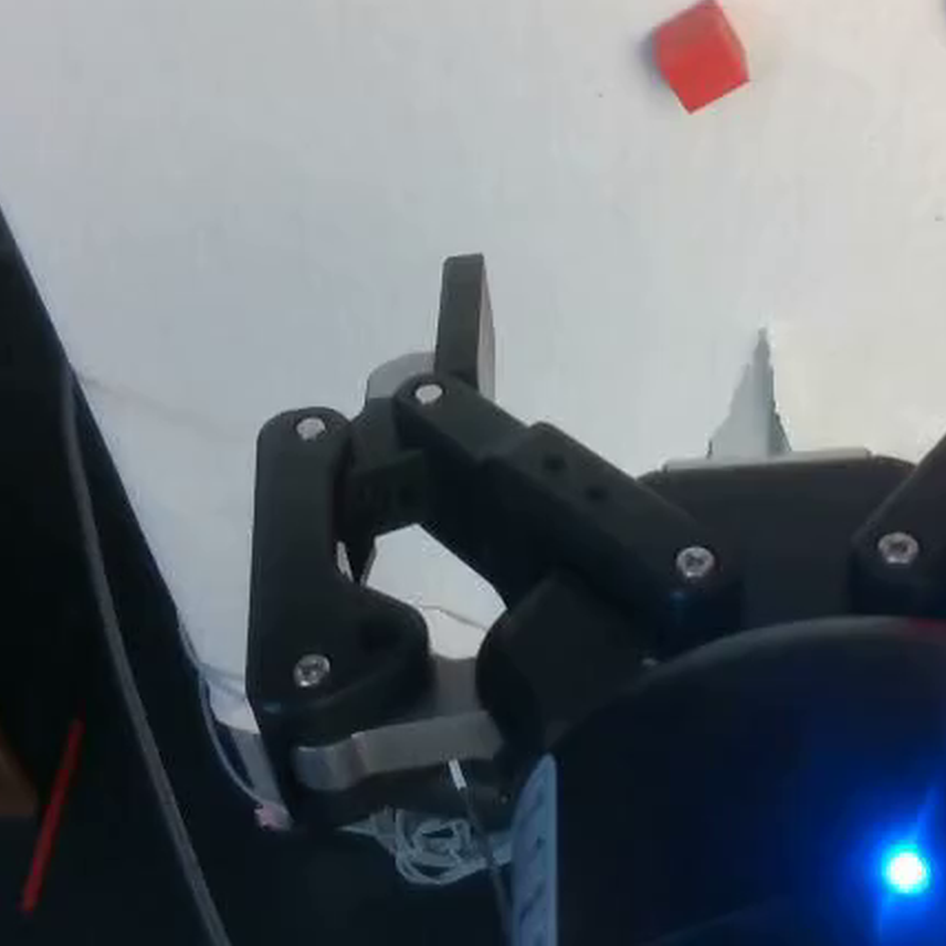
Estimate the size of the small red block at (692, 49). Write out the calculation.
Actual span ≈ 3.8 cm
Endpoints: (674, 16), (720, 97)
Span in pixels = √((720 − 674)² + (97 − 16)²) = 93 px
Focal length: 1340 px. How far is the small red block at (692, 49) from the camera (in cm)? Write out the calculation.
Depth = focal length × actual span ÷ span in pixels = 1340 × 3.8 ÷ 93 = 54.8 cm
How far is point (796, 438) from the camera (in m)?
0.725
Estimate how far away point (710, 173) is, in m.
0.626
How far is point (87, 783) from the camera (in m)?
1.154
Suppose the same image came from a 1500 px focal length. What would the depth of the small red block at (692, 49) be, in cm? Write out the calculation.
Depth = focal length × actual span ÷ span in pixels = 1500 × 3.8 ÷ 93 = 61.3 cm
